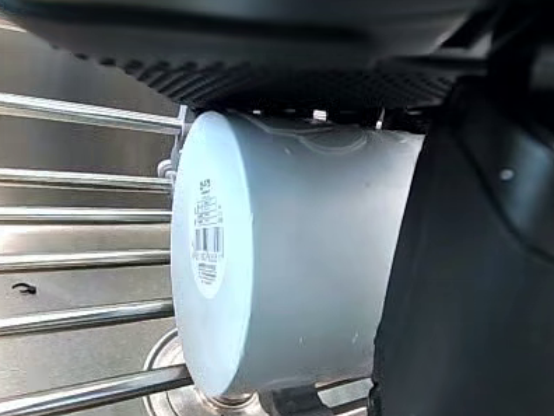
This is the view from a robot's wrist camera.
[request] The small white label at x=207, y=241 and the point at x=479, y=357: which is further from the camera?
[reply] the small white label at x=207, y=241
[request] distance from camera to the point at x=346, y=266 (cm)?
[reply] 7.2cm
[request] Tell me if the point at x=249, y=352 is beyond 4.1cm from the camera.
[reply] yes
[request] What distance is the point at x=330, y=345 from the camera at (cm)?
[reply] 7.5cm
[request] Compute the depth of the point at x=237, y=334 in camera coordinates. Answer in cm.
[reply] 7.4cm
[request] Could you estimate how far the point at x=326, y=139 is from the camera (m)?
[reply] 0.080m
